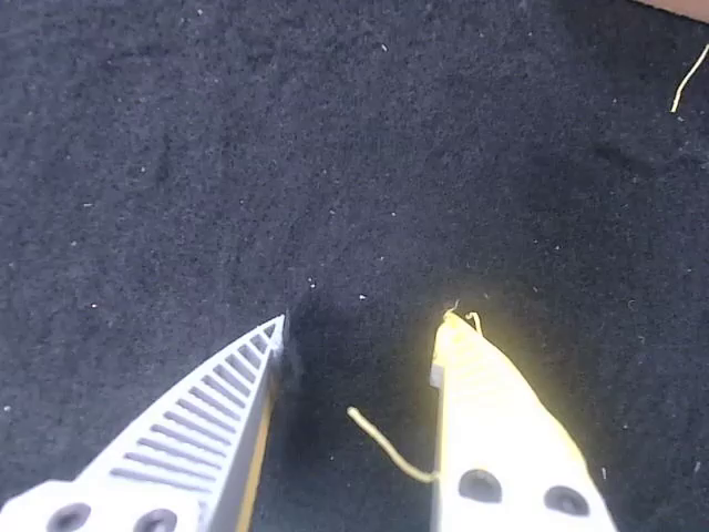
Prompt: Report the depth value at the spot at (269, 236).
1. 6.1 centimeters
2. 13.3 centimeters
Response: 2. 13.3 centimeters

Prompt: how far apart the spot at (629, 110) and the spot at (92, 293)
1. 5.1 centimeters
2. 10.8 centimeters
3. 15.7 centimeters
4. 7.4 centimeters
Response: 3. 15.7 centimeters

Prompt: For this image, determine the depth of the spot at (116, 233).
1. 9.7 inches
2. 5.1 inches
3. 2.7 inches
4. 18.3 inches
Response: 2. 5.1 inches

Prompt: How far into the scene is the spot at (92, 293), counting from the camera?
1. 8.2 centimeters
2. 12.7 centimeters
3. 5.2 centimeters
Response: 2. 12.7 centimeters

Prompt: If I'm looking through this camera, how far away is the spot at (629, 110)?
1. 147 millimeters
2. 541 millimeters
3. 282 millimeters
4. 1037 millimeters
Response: 1. 147 millimeters

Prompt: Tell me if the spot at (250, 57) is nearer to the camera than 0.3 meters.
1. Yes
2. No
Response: 1. Yes

